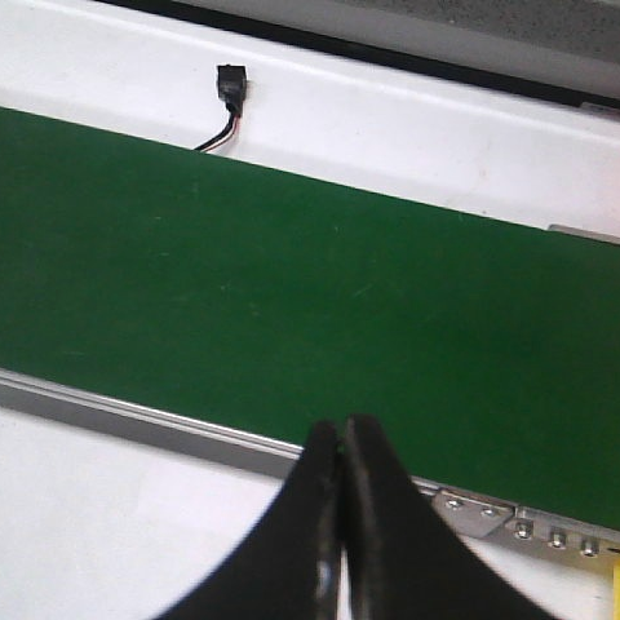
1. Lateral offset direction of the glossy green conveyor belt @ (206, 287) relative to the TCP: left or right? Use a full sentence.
To reach the glossy green conveyor belt @ (206, 287), the hand has to go left.
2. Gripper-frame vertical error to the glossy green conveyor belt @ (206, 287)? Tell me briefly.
You'd move 3.8 cm down.
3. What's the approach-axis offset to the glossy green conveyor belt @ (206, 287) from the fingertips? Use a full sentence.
The forward distance from the fingertips along the tool axis to the glossy green conveyor belt @ (206, 287) is 20.3 cm.
